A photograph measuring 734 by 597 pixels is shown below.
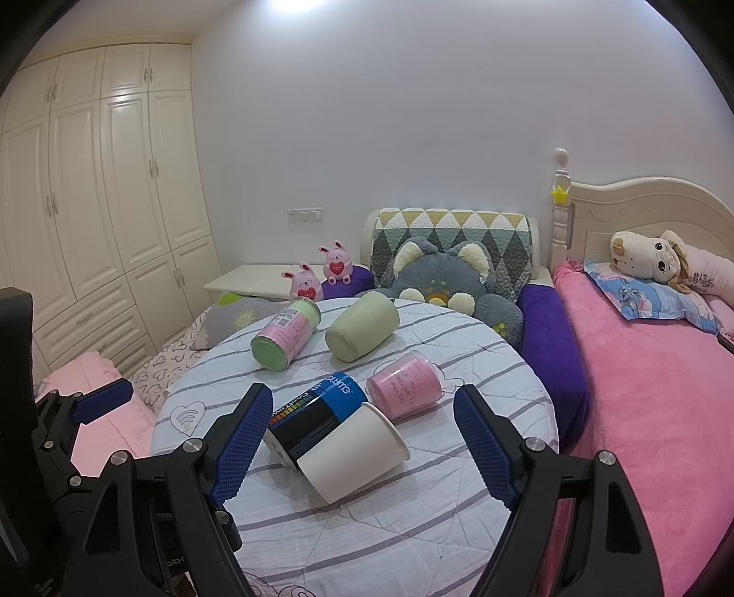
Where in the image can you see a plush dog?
(661, 267)

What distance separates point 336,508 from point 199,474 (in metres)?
0.199

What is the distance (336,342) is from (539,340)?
527 millimetres

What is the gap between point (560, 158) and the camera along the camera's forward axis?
2.499 ft

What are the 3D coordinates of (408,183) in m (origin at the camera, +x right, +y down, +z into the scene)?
(0.199, -0.572, 1.136)

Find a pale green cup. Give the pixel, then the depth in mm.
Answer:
[363, 326], 399 mm

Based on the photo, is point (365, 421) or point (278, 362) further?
point (278, 362)

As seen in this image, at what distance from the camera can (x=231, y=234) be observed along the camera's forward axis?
1.757 m

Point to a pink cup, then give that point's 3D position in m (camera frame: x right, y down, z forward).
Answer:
[406, 388], at (0.046, 0.077, 0.286)

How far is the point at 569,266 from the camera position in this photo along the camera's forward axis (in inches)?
36.22

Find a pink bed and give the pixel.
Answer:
(652, 391)

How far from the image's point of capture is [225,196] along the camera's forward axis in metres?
1.620

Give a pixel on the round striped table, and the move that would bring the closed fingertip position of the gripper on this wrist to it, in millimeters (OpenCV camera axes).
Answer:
(413,528), offset (42, 143, 55)

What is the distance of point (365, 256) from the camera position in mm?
1189

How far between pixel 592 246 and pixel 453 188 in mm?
646

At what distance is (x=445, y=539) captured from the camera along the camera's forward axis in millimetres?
170

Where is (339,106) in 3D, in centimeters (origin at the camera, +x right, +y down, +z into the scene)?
(-10.6, -96.7, 106.3)

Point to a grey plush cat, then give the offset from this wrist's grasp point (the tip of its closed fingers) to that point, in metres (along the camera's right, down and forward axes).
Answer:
(441, 285), offset (0.260, -0.132, 0.788)

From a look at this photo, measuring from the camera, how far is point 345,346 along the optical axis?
38.9 cm

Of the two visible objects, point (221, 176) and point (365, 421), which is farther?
point (221, 176)

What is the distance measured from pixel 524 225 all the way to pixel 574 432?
764mm

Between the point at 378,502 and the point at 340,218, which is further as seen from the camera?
the point at 340,218

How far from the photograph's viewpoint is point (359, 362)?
409 millimetres
